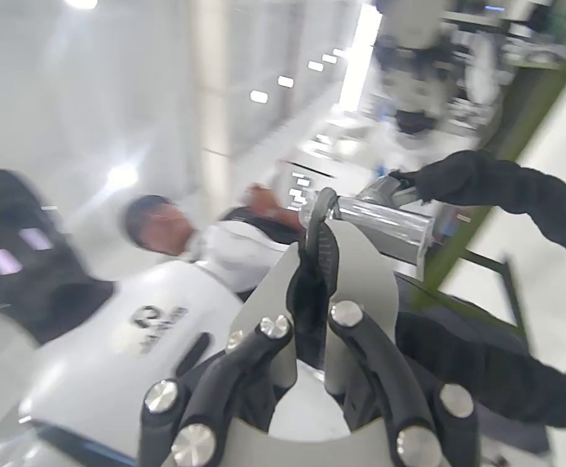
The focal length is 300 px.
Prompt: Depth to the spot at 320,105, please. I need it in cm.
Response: 584.5 centimetres.

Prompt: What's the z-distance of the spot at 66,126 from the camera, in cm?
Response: 337.3 centimetres.

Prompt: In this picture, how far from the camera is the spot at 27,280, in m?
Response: 0.428 metres.

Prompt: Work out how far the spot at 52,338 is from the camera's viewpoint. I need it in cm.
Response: 42.1 centimetres.

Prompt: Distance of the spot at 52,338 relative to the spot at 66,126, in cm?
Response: 380.4 centimetres.

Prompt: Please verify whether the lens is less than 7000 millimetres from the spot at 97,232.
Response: Yep.

